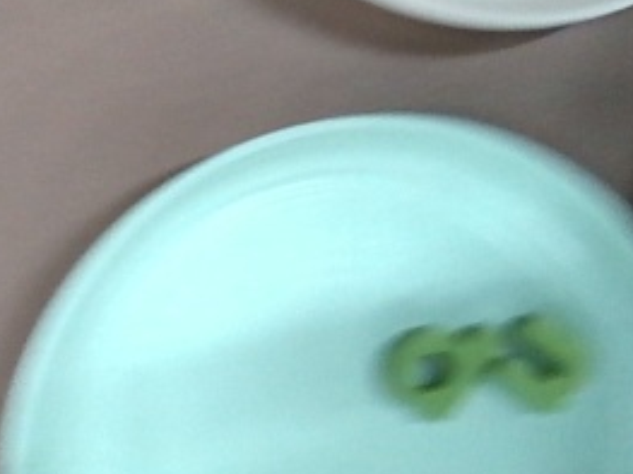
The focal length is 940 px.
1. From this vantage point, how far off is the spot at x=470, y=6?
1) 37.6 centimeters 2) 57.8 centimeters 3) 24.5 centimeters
3)
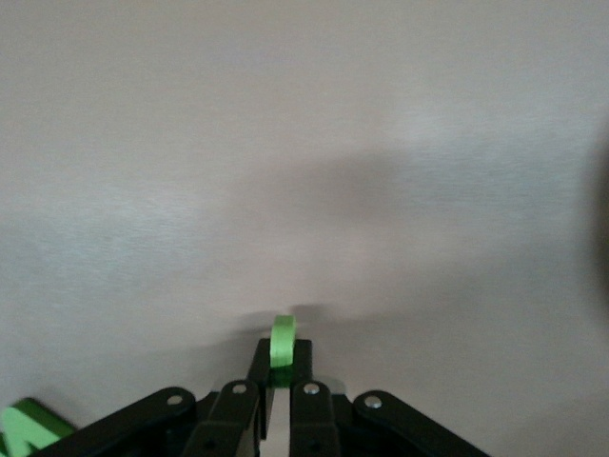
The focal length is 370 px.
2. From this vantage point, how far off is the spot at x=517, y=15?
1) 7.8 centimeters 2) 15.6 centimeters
2)
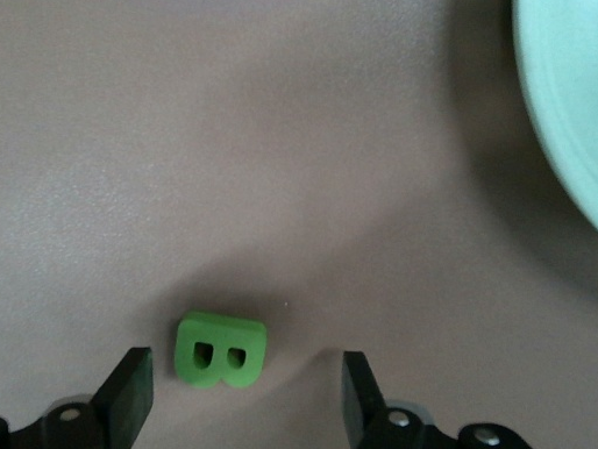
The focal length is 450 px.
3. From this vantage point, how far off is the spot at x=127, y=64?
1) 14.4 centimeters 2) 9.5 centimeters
1)
